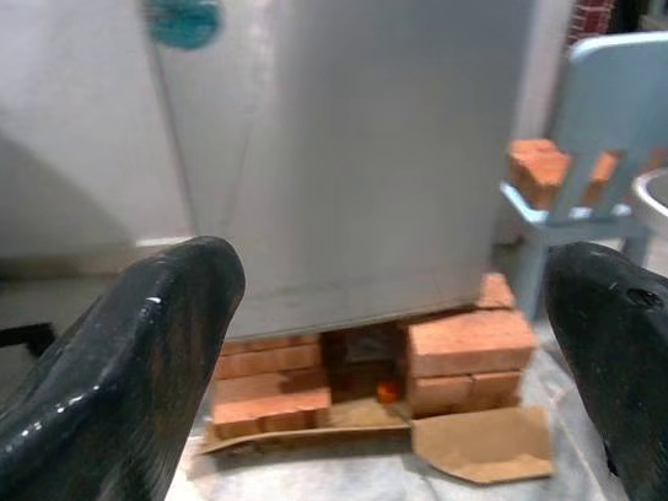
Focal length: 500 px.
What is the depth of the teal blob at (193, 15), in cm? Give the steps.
Actual span: about 7.6 cm
Opposite edges: (146, 15), (221, 15)
Apparent span = 221 - 146 = 75 px
Depth = focal length * actual span / apparent span = 500 * 7.6 / 75 = 50.7 cm
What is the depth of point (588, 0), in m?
0.978
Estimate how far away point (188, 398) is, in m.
0.079
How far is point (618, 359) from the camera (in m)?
0.077
